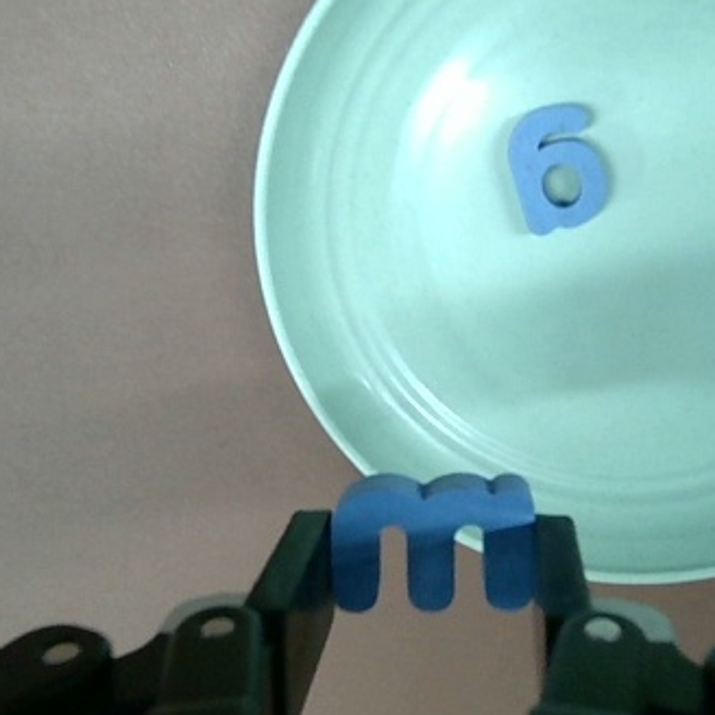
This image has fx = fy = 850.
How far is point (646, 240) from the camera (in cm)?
23.5
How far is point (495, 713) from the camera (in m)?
0.288
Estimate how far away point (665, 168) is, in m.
0.230
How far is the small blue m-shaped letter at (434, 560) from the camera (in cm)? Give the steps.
True span ≈ 2.5 cm
Edge pixels: (434, 480), (434, 611)
Span in the image = 611 - 480 = 131 px
Depth = focal length * true span / span in the image = 850 * 2.5 / 131 = 16.2 cm
